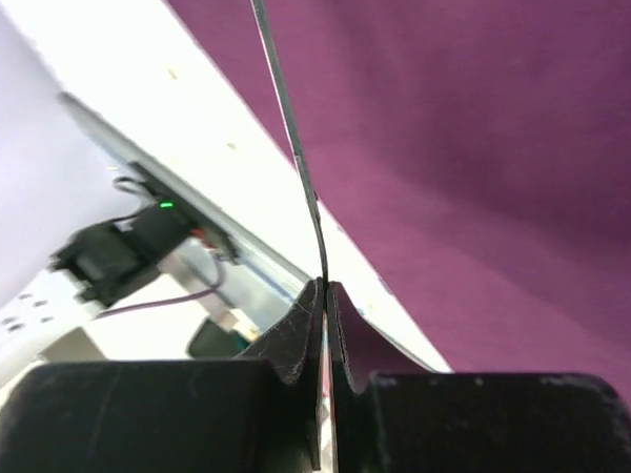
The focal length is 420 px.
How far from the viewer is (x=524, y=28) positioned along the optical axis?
8.8cm

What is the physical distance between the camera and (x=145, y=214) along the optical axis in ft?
1.624

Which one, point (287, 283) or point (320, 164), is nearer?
point (320, 164)

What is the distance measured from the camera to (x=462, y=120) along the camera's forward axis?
0.118 metres

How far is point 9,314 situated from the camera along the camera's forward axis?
0.424 meters

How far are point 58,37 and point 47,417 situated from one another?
499 mm

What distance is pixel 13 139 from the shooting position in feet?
2.018

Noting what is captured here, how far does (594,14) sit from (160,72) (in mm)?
263

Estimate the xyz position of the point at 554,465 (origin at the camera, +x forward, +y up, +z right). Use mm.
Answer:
(28, -16, 17)

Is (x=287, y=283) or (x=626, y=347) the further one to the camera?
(x=287, y=283)

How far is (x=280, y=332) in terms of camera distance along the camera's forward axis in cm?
9.3

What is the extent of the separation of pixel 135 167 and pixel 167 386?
0.558 metres

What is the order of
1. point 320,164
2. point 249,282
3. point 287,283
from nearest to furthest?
point 320,164
point 287,283
point 249,282

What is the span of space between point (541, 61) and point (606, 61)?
0.013m

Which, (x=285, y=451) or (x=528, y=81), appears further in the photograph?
(x=528, y=81)

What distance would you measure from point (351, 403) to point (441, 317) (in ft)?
0.626

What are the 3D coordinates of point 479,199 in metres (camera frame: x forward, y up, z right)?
(0.136, 0.012, 0.055)

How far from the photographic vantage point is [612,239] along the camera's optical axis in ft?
0.356

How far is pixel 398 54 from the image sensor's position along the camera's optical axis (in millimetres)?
119

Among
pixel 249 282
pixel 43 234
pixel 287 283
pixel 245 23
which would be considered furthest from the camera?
pixel 43 234

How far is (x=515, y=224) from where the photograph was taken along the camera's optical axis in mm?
132

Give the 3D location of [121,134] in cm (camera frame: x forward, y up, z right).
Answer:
(53.3, 13.1, -24.7)

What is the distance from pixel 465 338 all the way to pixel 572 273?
10.2 cm
